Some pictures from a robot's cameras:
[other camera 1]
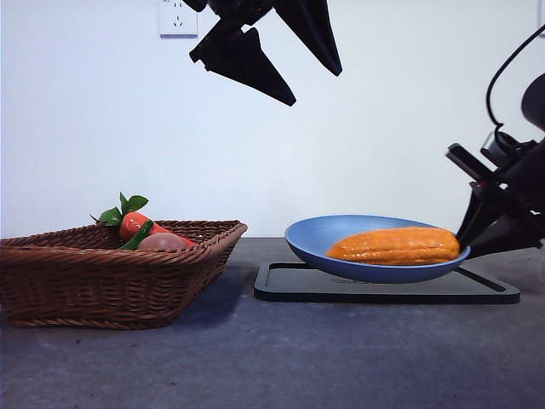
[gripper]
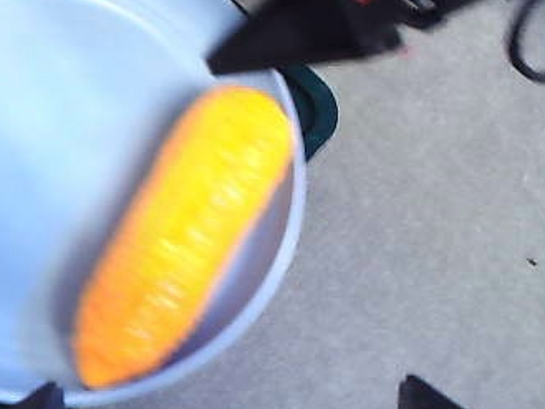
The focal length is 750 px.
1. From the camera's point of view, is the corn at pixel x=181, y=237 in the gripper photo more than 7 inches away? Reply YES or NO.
YES.
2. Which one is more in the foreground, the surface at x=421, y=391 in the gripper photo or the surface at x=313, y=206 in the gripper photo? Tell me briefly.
Looks like the surface at x=421, y=391 in the gripper photo.
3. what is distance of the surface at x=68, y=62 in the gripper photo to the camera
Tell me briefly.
Somewhere near 12.2 inches.
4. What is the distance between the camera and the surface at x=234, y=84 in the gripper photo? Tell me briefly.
It's roughly 12.1 inches from the lens.
